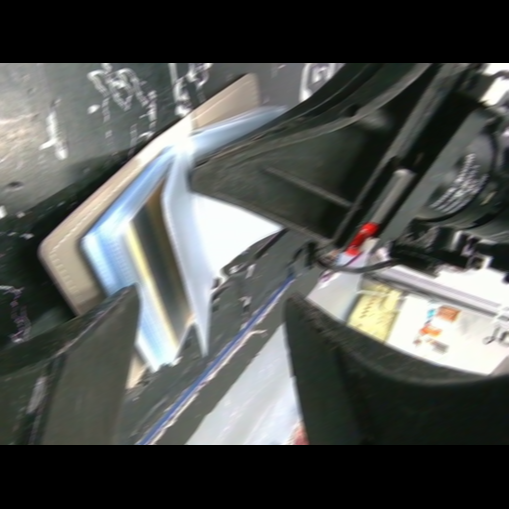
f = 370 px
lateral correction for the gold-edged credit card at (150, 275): left
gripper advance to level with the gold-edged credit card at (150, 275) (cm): 1.4
